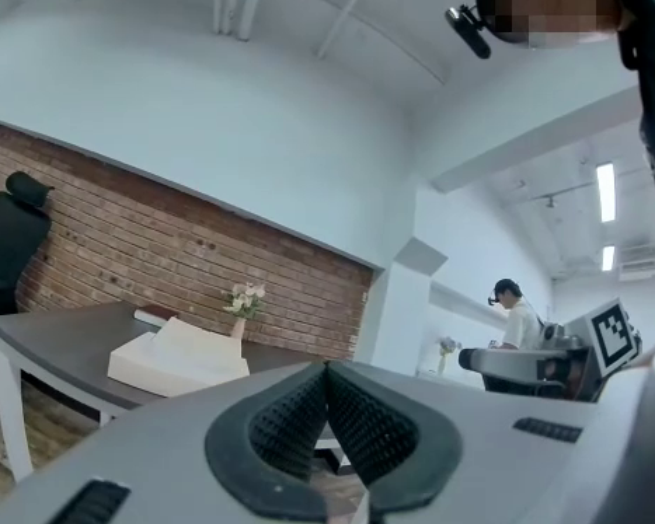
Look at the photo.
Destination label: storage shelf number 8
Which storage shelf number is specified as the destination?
Shelf number 8.
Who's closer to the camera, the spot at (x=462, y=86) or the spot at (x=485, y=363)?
The spot at (x=485, y=363) is in front.
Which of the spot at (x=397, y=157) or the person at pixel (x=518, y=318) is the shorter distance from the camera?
The person at pixel (x=518, y=318) is in front.
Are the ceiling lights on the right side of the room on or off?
The ceiling lights are on.
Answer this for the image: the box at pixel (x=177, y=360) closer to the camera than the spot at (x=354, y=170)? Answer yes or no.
yes
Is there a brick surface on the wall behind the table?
Yes, there is.
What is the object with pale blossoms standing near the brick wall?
It is a vase of flowers.
